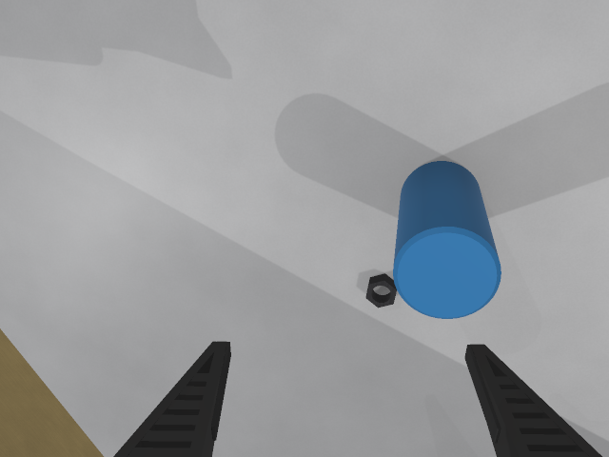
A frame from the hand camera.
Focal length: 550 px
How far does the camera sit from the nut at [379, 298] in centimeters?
~25.4 cm

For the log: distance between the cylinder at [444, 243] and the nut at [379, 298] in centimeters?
~9.2 cm

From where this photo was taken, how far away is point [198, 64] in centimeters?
~22.8 cm

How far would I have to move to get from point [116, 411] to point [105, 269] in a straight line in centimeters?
~9.5 cm

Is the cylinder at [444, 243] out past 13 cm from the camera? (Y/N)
Y

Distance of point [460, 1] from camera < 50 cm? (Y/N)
Y

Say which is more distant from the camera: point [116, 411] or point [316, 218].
point [116, 411]

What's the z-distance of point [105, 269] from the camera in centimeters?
~28.1 cm

